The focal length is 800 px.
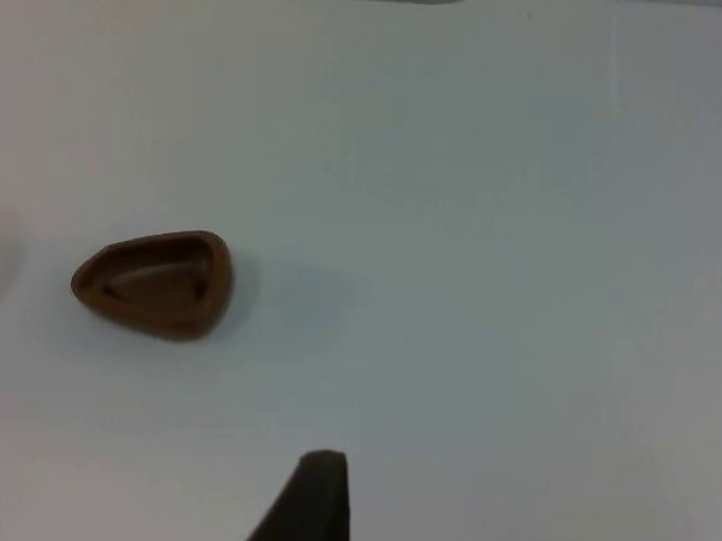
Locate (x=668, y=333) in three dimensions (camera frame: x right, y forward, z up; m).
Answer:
(0.183, 0.473, -0.038)

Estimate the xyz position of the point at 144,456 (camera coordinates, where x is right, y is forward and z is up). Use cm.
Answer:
(-11.6, 43.1, -10.0)

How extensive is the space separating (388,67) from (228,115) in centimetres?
13.8

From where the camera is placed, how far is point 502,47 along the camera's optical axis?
0.673m

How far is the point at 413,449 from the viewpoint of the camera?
0.427 m

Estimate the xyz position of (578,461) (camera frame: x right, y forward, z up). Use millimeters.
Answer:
(115, 419, -101)

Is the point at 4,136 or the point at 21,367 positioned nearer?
the point at 21,367

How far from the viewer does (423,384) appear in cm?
45.5

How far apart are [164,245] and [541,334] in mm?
237

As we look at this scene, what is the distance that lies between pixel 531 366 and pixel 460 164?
0.180m

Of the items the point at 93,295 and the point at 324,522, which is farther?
the point at 93,295

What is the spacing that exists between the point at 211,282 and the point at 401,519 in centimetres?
17.9

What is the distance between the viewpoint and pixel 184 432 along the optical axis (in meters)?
0.440

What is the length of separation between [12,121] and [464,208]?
35.2 cm

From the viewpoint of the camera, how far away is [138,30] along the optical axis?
70.2cm

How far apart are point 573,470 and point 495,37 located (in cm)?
40.5

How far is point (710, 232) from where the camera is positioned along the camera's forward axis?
52.6 cm

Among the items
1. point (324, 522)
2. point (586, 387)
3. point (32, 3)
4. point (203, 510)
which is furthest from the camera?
point (32, 3)

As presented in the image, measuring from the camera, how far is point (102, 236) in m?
0.540

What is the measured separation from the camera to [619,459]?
41.9 centimetres

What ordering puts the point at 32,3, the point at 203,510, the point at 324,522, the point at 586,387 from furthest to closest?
the point at 32,3 > the point at 586,387 > the point at 203,510 > the point at 324,522

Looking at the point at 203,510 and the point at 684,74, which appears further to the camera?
the point at 684,74

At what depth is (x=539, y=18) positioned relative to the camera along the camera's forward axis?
0.700 m
